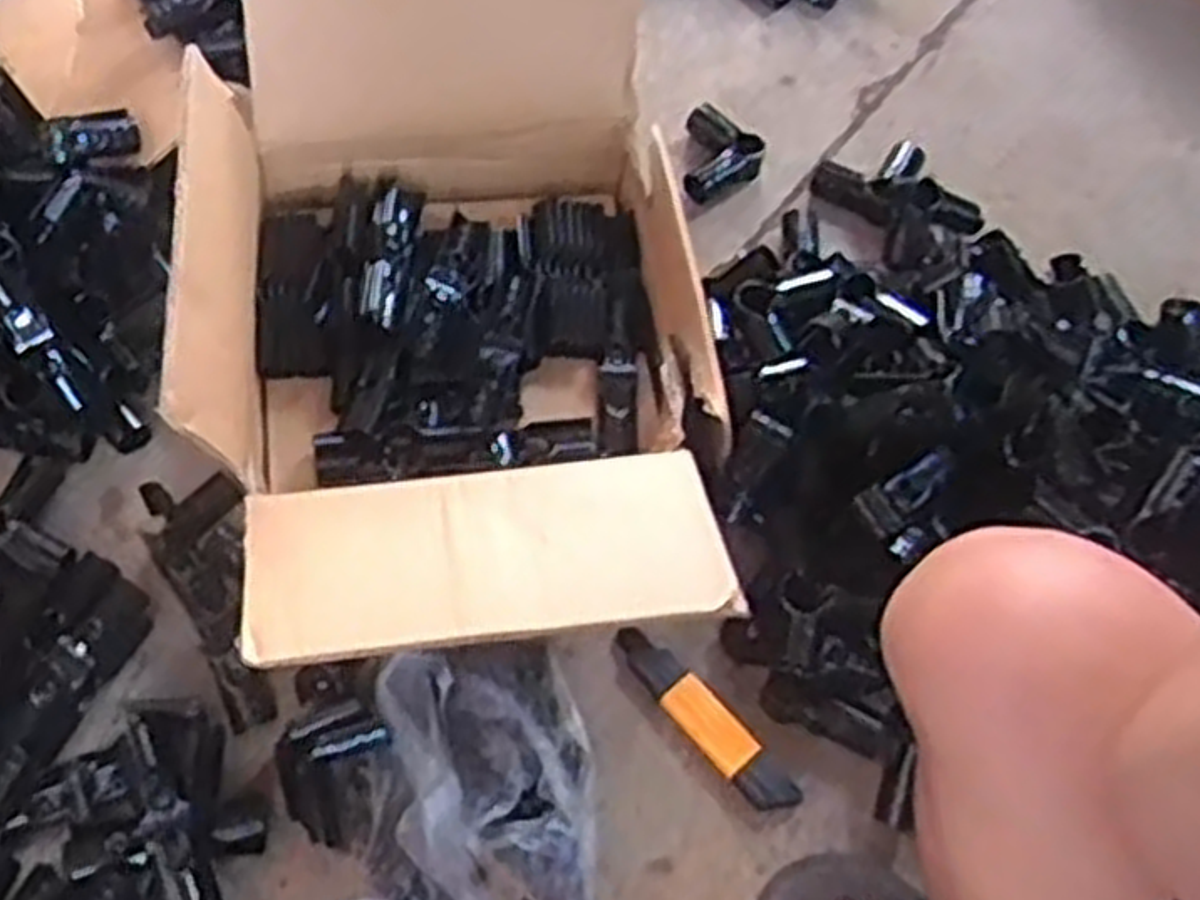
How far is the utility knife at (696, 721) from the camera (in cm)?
82.5
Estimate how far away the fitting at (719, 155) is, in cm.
108.4
